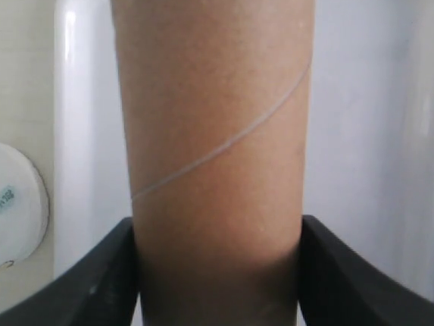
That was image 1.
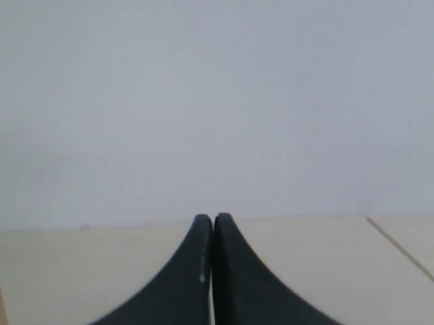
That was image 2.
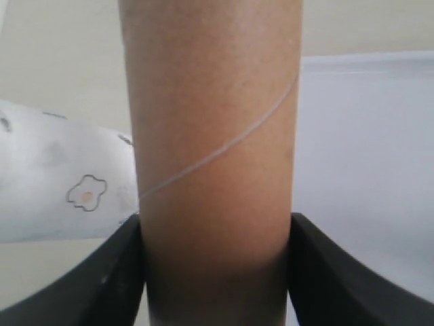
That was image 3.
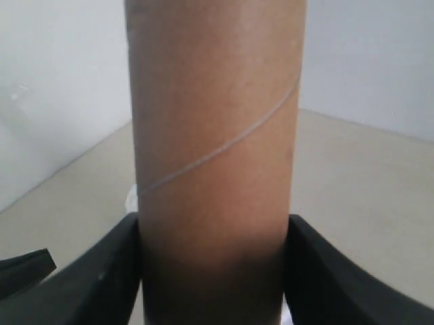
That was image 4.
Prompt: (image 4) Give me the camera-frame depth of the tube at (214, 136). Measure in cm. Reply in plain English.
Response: The depth is 8.2 centimetres.

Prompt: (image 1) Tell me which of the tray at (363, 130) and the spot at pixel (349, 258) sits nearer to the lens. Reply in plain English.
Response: The spot at pixel (349, 258) is nearer.

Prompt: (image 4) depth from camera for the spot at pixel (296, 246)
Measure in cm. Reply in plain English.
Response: Estimated at 10.1 centimetres.

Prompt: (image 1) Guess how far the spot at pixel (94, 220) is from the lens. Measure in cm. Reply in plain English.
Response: Approximately 21.8 centimetres.

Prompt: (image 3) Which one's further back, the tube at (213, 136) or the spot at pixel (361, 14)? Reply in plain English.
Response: My answer is the spot at pixel (361, 14).

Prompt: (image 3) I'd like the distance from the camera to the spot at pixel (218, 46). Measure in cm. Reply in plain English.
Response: Roughly 7.7 centimetres.

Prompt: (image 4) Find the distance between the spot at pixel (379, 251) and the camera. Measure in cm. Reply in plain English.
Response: Maybe 46.3 centimetres.

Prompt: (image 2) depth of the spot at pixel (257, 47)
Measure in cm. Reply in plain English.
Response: Around 60.9 centimetres.

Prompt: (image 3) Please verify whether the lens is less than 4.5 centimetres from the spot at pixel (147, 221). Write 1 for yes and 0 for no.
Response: 0

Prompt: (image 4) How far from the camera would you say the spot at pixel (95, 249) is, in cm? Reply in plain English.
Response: 8.9 centimetres, roughly.

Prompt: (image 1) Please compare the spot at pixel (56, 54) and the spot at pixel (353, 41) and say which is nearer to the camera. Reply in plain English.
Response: Going with the spot at pixel (353, 41).

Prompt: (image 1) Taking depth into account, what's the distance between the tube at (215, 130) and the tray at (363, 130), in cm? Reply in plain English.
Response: The distance is about 11.2 centimetres.

